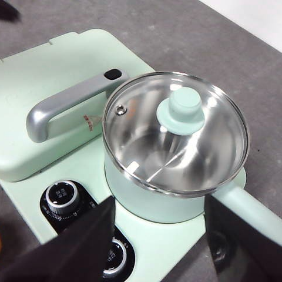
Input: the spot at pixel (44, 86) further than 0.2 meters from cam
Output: Yes
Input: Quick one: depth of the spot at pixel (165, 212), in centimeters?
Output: Approx. 27.8 centimeters
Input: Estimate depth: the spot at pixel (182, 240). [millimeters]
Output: Approx. 299 millimeters
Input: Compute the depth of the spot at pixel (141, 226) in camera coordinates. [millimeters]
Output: Approx. 304 millimeters
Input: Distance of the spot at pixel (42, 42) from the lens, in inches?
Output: Approx. 21.6 inches
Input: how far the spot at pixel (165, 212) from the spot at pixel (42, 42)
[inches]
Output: Approx. 17.5 inches
